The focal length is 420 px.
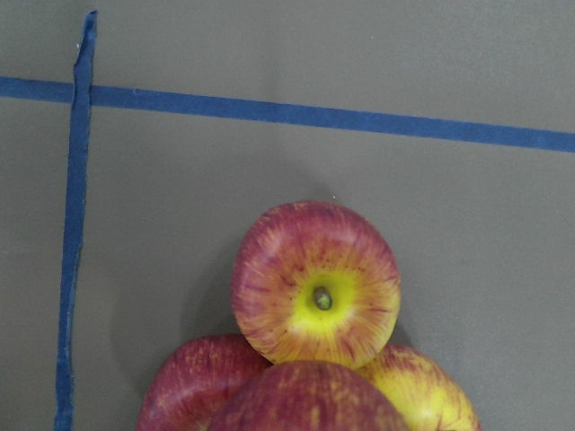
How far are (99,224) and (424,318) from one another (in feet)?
0.566

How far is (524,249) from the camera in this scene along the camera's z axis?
21.6cm

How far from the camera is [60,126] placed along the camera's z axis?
0.673 feet

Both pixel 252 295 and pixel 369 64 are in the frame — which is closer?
pixel 252 295

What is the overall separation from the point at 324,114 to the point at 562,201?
13.1 cm

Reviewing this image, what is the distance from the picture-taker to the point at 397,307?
0.525ft

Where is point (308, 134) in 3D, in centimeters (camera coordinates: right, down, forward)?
(1.1, -4.2, 20.8)

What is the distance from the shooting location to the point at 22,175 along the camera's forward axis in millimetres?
206

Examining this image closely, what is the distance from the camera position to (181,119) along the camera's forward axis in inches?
8.12

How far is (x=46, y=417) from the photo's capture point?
8.46 inches

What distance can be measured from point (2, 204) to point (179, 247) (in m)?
0.090

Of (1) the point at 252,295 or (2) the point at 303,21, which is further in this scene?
(2) the point at 303,21

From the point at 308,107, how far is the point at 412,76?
54 mm

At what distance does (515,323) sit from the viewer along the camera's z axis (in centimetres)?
21.9

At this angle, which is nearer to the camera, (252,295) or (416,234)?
(252,295)

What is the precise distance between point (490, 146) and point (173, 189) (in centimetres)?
16.2

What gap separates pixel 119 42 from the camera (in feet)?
0.666

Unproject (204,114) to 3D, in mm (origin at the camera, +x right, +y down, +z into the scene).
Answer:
(-41, -51, 206)

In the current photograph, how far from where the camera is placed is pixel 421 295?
21.6 centimetres

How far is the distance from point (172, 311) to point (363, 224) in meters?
0.112

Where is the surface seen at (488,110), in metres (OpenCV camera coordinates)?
(0.101, -0.054, 0.210)
